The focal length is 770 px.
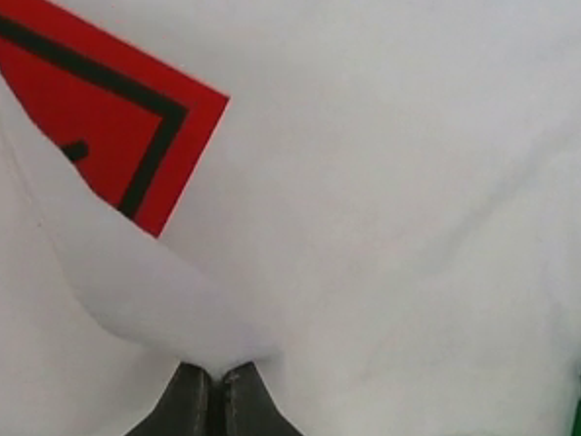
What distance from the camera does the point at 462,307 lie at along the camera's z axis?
0.28 m

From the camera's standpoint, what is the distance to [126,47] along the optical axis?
241 millimetres

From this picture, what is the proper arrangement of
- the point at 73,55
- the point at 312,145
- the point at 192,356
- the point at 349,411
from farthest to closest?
1. the point at 349,411
2. the point at 312,145
3. the point at 73,55
4. the point at 192,356

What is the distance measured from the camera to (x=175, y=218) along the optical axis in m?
0.26

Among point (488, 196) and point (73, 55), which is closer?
point (73, 55)

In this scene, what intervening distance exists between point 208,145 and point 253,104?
2.0cm

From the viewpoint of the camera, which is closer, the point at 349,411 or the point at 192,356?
the point at 192,356

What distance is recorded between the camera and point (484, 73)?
0.27 m

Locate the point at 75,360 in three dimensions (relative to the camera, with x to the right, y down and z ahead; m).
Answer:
(-0.072, 0.048, 0.250)

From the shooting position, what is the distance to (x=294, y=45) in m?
0.25

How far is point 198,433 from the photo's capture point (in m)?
0.10

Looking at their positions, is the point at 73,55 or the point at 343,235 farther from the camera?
the point at 343,235

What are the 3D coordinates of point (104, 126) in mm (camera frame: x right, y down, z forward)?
(-60, -29, 244)

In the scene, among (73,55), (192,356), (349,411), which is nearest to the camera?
(192,356)

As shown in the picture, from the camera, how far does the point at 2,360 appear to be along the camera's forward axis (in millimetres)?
247

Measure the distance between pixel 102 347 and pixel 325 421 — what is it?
0.286 feet

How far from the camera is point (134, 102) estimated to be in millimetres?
245

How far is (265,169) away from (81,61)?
0.07 metres

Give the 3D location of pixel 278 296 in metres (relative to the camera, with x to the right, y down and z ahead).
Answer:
(-0.004, 0.027, 0.267)

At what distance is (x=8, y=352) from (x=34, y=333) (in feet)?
0.04

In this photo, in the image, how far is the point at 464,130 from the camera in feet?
0.88

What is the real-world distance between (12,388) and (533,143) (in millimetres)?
196
